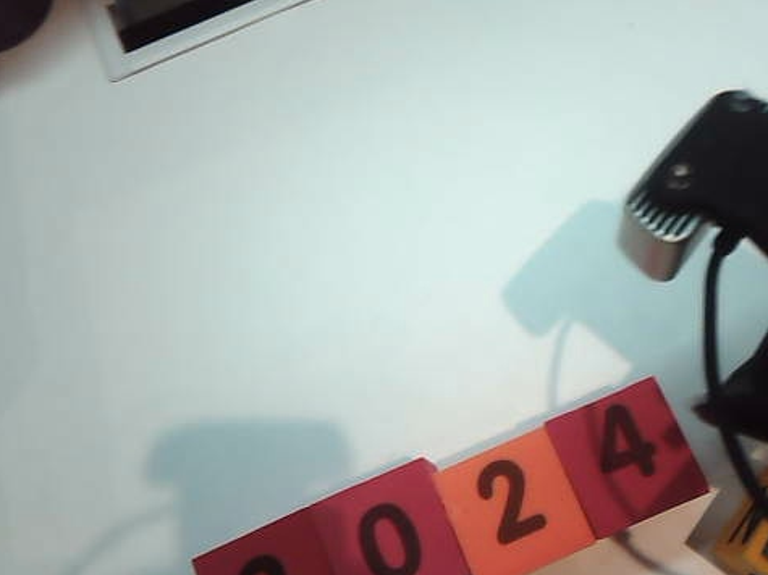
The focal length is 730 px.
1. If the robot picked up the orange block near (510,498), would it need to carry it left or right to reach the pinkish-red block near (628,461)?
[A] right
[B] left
A
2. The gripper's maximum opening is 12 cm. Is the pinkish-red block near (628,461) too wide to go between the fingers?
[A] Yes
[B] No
B
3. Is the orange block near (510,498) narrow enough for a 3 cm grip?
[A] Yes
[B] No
B
